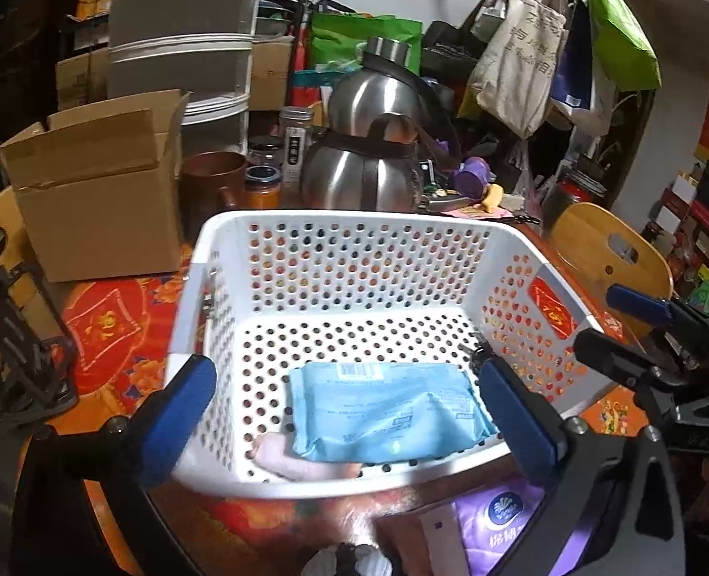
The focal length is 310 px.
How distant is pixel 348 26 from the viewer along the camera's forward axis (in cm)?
70.4

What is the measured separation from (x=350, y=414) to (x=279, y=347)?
0.10m

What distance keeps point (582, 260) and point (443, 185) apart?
472 mm

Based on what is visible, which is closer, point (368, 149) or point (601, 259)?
point (368, 149)

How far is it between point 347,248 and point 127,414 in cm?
25.0

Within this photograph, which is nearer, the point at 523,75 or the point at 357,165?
the point at 357,165

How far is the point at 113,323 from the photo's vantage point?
26.3 centimetres

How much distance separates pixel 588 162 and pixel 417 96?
2.10 metres

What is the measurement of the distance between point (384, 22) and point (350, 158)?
73.8 centimetres

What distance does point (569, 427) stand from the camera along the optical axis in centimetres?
6.6

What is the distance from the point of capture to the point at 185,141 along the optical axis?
0.33 m

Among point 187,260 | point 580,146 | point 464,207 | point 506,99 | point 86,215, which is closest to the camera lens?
point 86,215

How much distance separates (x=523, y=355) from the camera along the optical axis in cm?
27.9

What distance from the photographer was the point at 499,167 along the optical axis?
0.64m

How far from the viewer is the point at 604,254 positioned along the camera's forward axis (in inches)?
24.91

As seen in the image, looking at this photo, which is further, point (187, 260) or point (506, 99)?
point (506, 99)

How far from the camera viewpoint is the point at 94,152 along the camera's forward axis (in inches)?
7.52

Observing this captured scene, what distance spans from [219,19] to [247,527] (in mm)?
532

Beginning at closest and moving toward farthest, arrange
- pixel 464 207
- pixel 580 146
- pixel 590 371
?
pixel 590 371 → pixel 464 207 → pixel 580 146

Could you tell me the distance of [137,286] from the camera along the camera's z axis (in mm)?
307

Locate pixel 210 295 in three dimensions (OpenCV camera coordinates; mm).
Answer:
(-96, 6, 193)

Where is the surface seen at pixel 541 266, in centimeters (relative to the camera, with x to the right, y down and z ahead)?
(17.9, -1.8, 26.1)

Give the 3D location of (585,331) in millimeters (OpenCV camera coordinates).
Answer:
(114, 23, 123)
